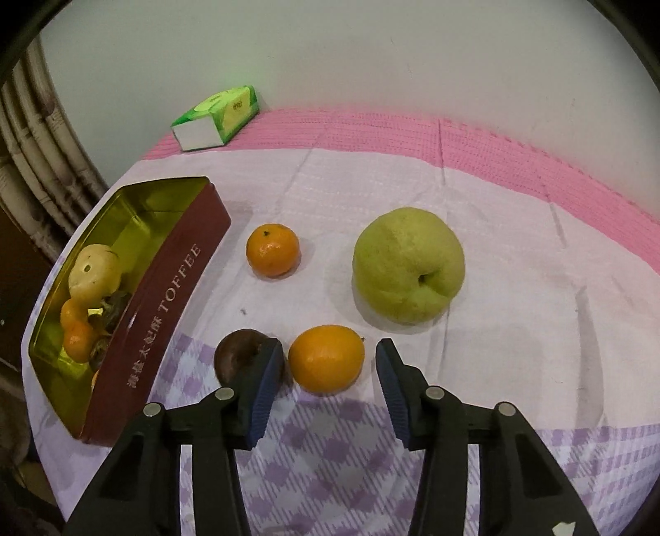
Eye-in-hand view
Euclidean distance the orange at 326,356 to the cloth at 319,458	6cm
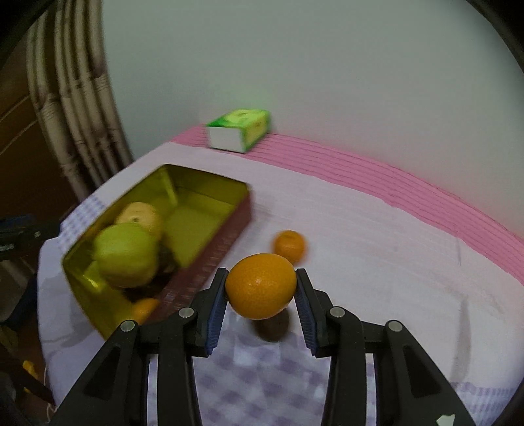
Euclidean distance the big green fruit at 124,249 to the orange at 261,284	13cm
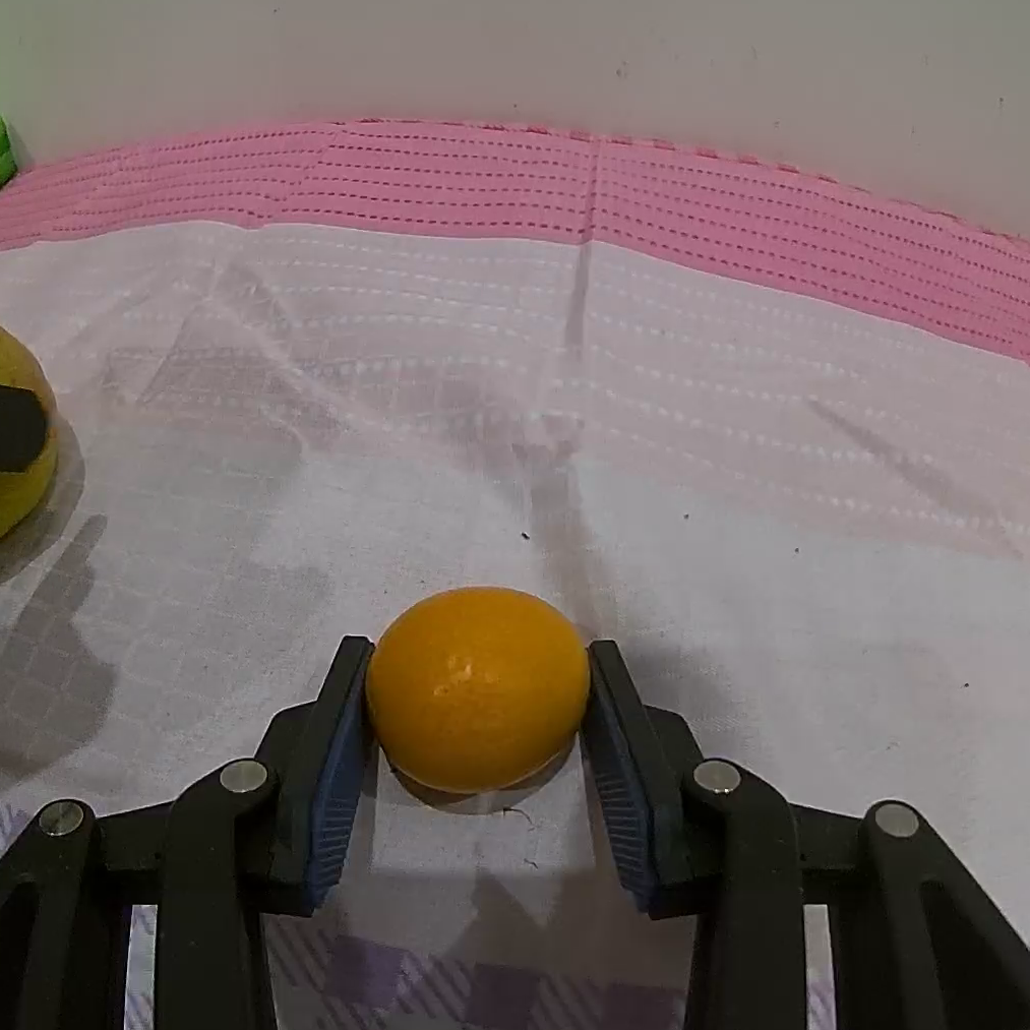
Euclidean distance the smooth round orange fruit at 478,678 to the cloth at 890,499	14cm
